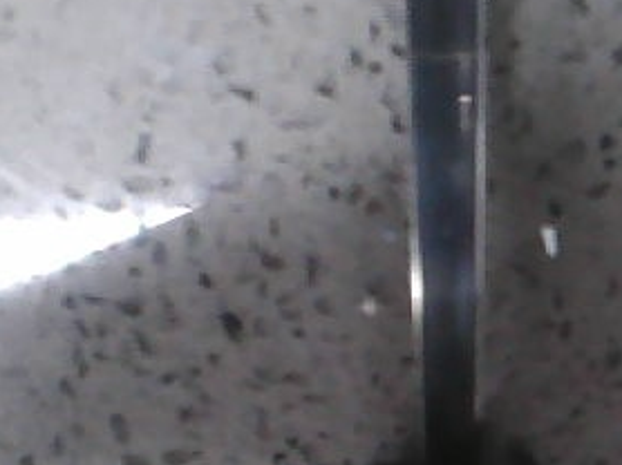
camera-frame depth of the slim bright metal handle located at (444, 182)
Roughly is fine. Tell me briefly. Depth: 11cm.
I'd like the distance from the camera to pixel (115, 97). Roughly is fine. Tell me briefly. Close to 11cm.
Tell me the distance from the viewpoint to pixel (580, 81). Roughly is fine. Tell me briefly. It's 11cm away.
